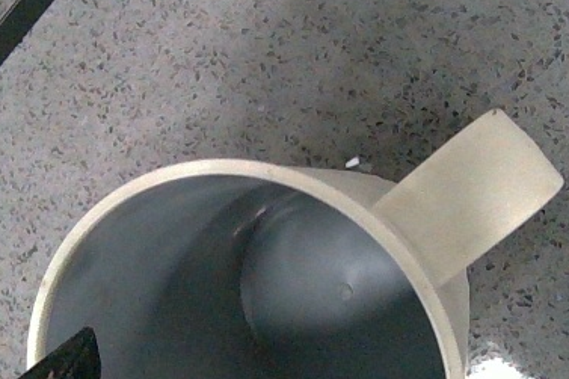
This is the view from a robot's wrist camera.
Is the arm lined up on the cup at (252,335), give or take 3.5 centimeters? Return a boolean.
false
Forward gap along the tool axis between gripper tips and the cup at (252,335) (centimetres)? Tell me briefly.
Roughly 8 centimeters.
